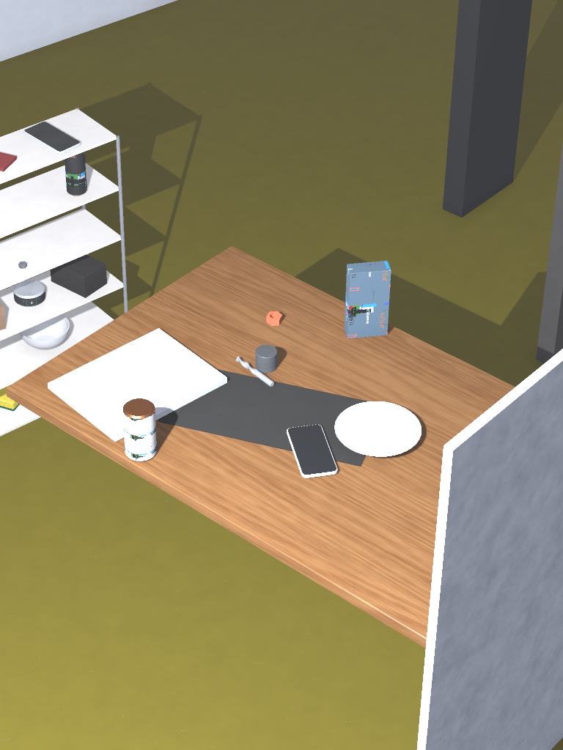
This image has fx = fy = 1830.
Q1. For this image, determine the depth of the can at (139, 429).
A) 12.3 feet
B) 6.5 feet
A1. A

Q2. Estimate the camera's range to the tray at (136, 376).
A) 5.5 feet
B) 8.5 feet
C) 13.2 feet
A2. C

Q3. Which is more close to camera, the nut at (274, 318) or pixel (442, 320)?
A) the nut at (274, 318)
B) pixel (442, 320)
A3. A

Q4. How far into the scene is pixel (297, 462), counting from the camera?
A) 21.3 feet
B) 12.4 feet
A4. B

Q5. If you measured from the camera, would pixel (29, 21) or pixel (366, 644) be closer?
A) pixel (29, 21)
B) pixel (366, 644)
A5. B

